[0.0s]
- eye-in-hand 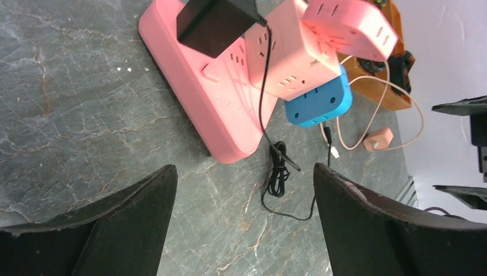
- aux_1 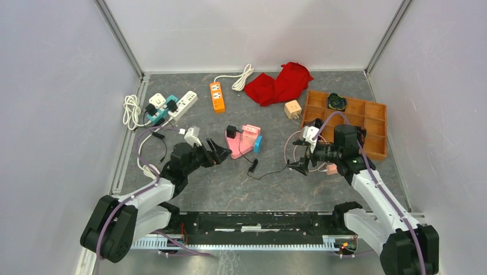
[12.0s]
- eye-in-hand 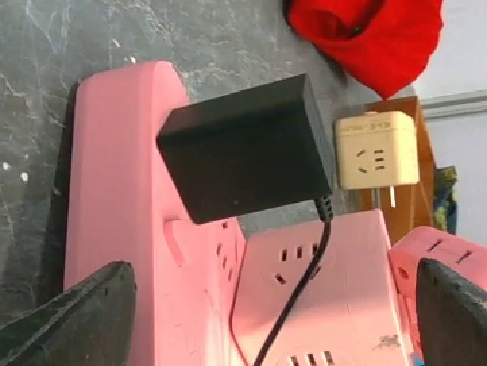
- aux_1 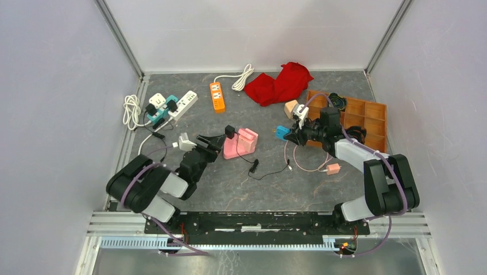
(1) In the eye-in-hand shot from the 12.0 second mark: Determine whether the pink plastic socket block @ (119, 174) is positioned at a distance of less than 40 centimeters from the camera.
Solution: yes
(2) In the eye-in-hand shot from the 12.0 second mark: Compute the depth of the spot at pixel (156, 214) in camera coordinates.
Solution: I'd say 17.6 centimeters.
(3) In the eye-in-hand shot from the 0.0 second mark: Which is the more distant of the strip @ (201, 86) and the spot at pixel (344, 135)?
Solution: The spot at pixel (344, 135) is further.
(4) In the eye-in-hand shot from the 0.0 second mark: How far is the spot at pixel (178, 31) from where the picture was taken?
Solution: I'd estimate 17.2 centimeters.
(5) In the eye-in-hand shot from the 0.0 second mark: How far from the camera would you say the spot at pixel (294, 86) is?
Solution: Roughly 22.8 centimeters.
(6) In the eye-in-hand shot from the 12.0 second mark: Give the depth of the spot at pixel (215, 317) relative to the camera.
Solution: Around 20.0 centimeters.
